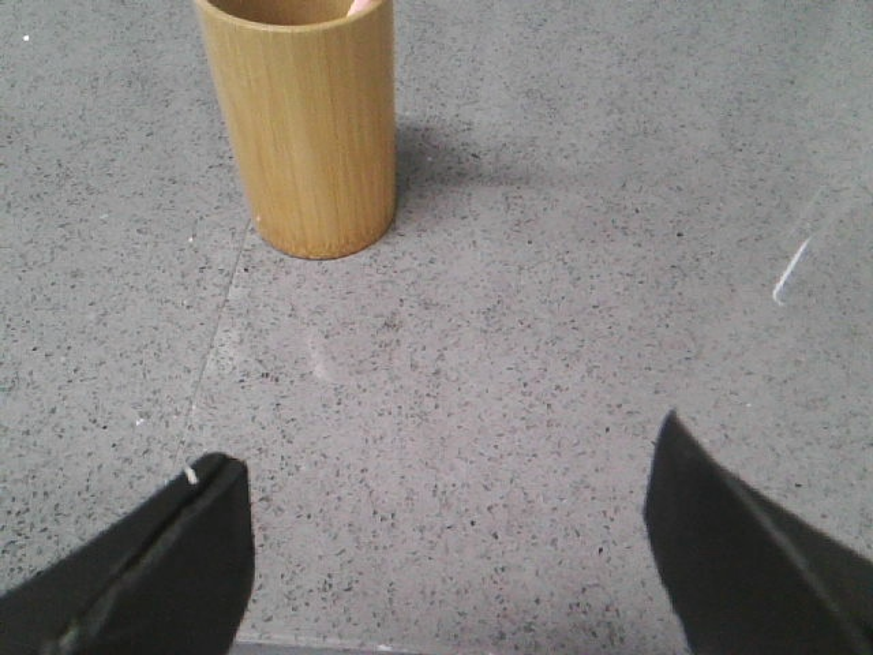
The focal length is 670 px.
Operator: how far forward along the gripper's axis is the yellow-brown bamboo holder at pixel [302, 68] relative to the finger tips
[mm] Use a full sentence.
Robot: Along the gripper's pointing direction, the yellow-brown bamboo holder at pixel [302, 68] lies ahead of the fingertips by 180 mm.
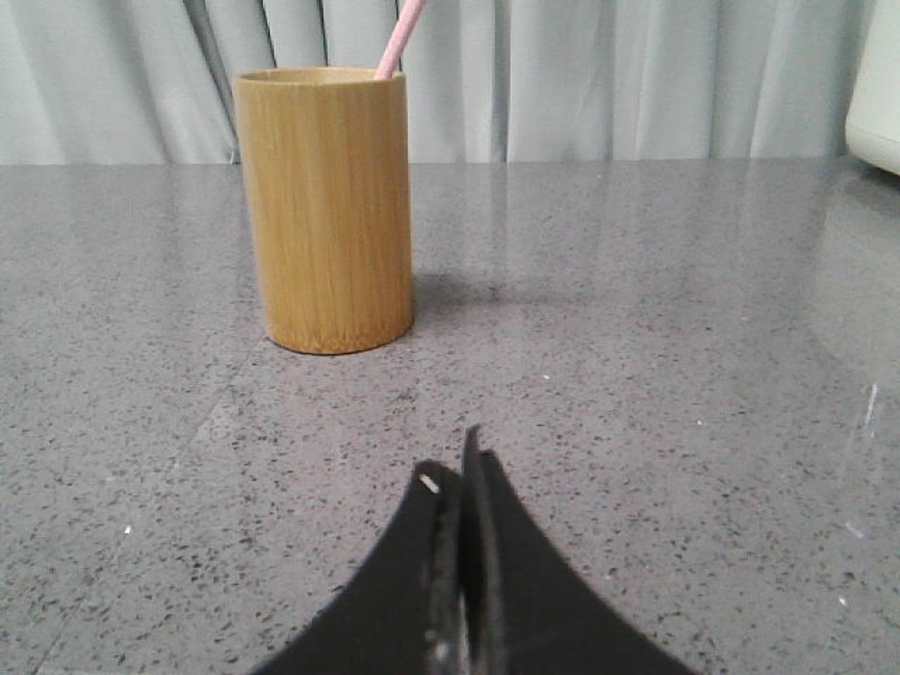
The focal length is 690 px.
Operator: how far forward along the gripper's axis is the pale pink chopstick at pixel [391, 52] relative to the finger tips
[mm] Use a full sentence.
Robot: Along the gripper's pointing direction, the pale pink chopstick at pixel [391, 52] lies ahead of the fingertips by 232 mm.
